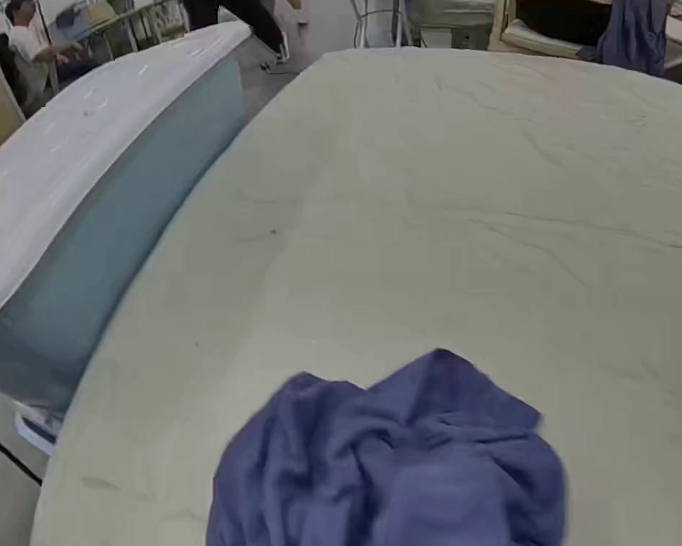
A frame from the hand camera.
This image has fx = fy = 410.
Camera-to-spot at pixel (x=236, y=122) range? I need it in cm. 65.2
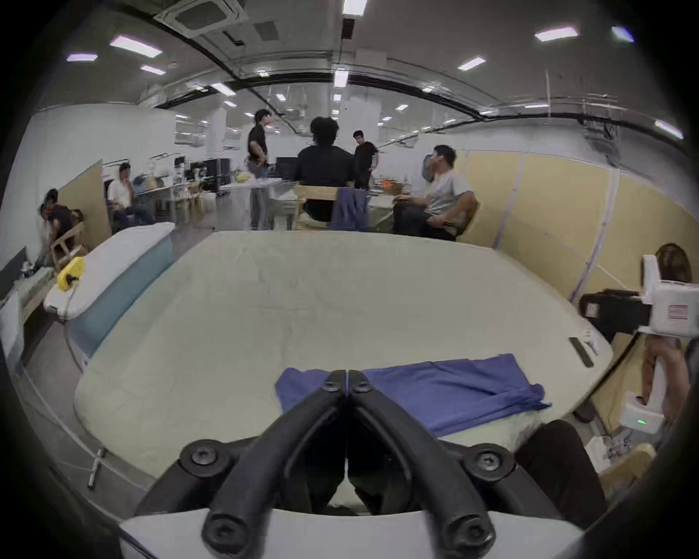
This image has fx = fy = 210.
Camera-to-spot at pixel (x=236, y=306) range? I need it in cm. 53.0
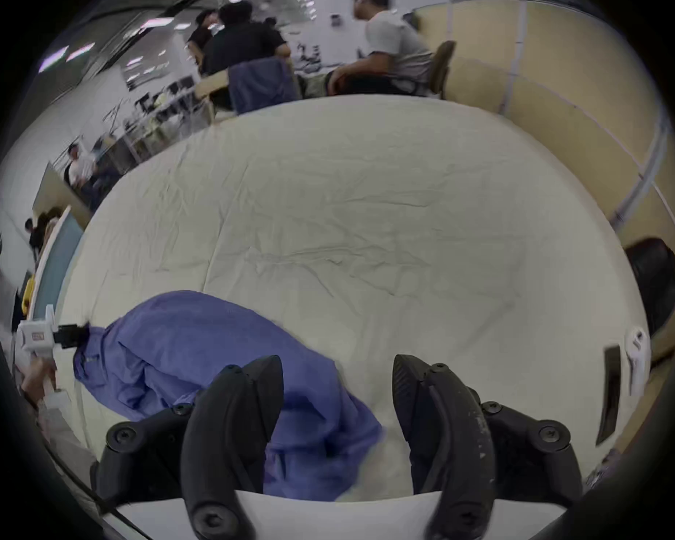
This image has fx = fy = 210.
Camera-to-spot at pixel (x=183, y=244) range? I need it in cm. 27.3
